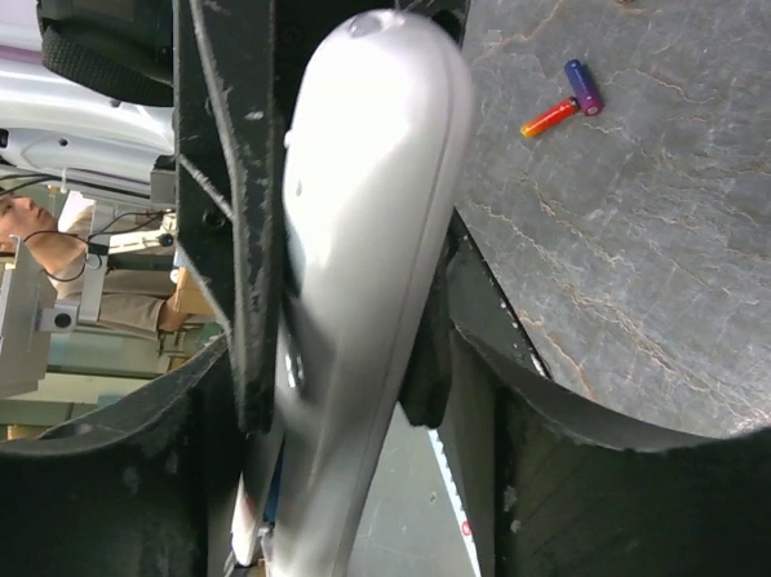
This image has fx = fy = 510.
left or right the blue-purple battery at (585, 92) ... right
fingertip plane to the blue-purple battery at (585, 92) (mm) ... 193
